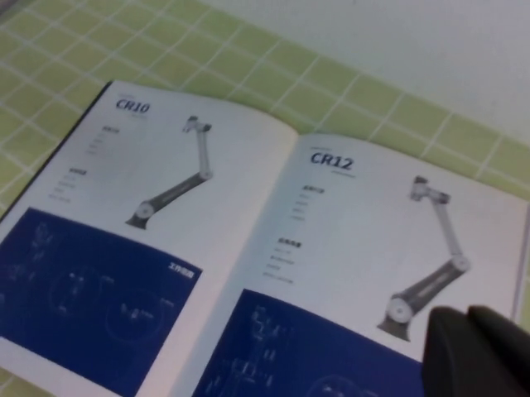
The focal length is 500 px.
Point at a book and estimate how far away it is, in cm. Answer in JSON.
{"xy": [195, 250], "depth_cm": 40.7}
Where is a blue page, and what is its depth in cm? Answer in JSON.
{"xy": [93, 299], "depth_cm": 38.5}
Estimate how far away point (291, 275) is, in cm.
39.7
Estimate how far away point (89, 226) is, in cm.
41.9
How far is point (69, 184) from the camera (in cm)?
44.1
